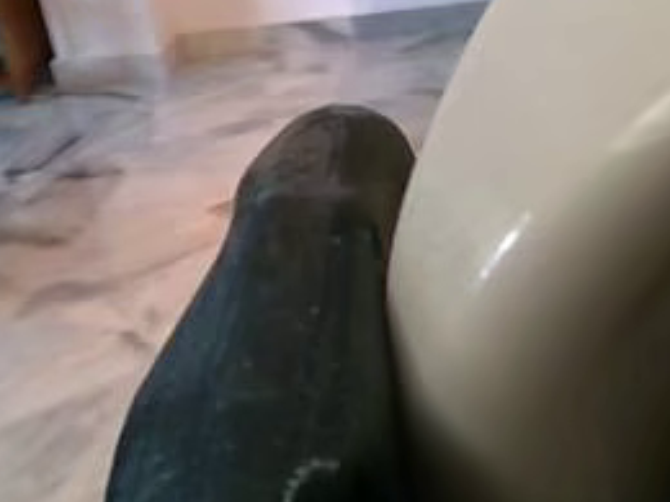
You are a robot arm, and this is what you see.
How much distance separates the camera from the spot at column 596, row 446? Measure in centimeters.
Somewhere near 6.1 cm.
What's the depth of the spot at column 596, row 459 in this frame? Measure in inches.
The camera is 2.4 in from the spot at column 596, row 459.
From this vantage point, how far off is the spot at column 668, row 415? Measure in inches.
I'd say 2.4 in.
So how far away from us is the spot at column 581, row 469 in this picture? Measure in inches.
The camera is 2.4 in from the spot at column 581, row 469.
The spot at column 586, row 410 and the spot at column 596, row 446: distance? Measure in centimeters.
Around 0.3 cm.
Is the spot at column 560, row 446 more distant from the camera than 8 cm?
no
